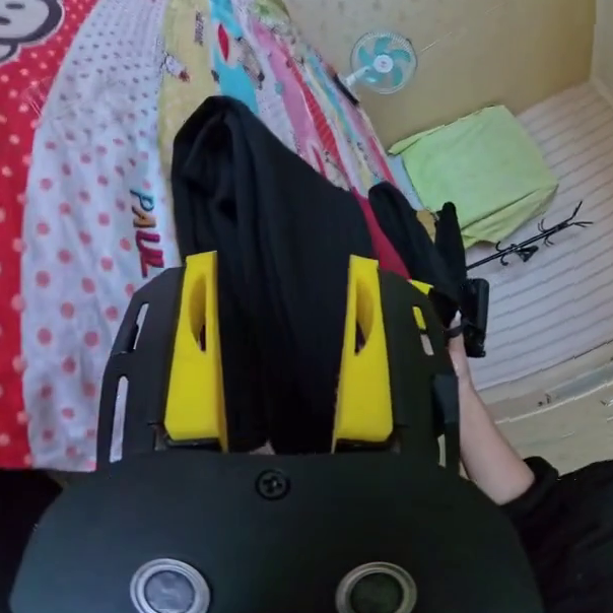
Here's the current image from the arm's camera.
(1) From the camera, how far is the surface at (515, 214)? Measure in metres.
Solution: 1.824
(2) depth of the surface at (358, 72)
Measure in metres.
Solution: 1.216
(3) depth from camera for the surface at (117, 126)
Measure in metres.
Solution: 0.185
